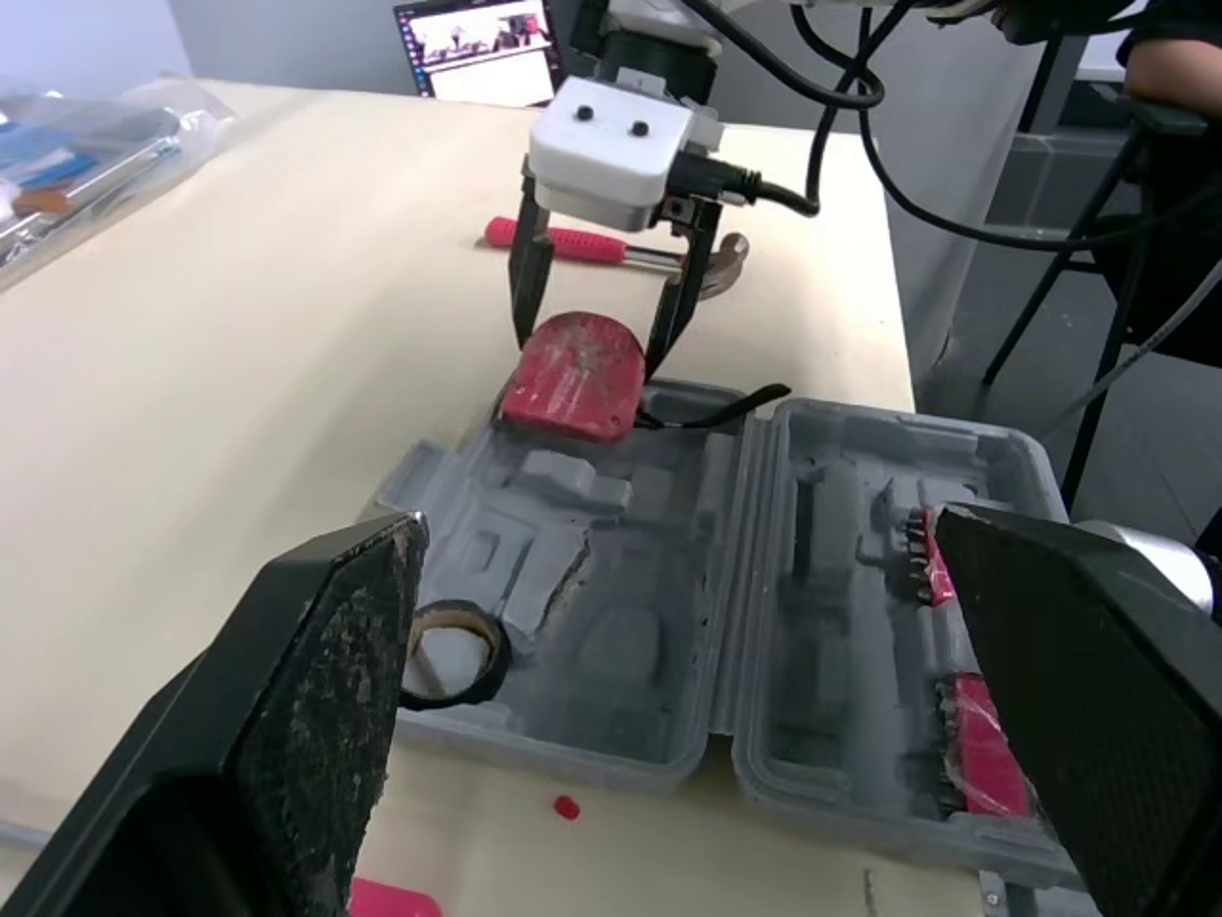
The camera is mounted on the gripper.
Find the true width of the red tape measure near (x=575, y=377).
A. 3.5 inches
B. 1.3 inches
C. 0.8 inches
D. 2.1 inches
D
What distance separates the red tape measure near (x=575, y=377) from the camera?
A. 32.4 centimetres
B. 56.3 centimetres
A
